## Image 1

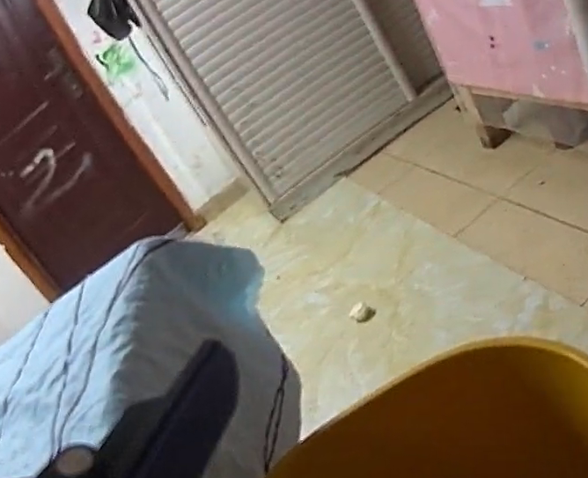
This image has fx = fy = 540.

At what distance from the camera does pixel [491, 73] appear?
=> Approx. 4.6 feet.
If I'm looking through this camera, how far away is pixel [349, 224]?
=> Approx. 6.1 feet.
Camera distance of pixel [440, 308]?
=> Approx. 4.2 feet.
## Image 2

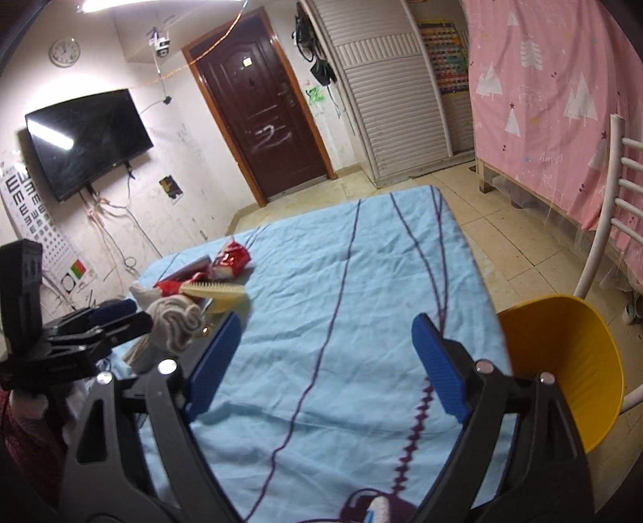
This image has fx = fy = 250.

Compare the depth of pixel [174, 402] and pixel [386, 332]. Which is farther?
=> Pixel [386, 332].
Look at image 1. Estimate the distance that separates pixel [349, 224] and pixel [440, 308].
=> Approx. 2.1 feet.
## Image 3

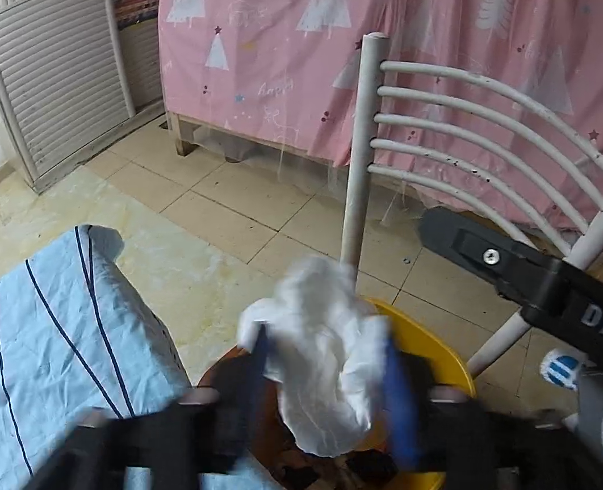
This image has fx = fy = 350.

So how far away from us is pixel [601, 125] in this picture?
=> Approx. 2.3 feet.
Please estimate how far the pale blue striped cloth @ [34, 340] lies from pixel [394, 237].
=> Approx. 4.1 feet.
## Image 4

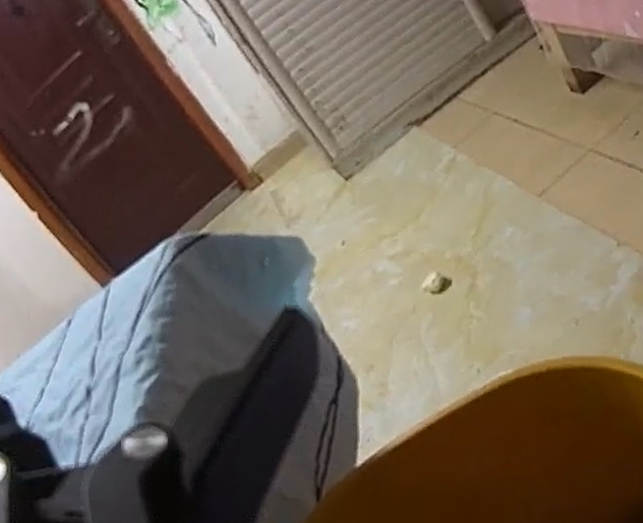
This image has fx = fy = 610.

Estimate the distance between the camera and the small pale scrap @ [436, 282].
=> Approx. 4.7 feet.
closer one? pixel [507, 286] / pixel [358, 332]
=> Pixel [507, 286].
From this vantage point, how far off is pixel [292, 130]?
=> Approx. 8.8 feet.
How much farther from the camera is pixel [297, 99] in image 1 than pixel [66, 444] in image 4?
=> 5.8 feet.
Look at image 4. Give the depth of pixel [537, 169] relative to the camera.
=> Approx. 4.9 feet.
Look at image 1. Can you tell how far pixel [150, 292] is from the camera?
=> Approx. 1.1 feet.
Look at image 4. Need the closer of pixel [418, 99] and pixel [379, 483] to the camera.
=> Pixel [379, 483].
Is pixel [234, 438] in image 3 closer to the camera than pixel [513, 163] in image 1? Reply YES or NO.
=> YES.
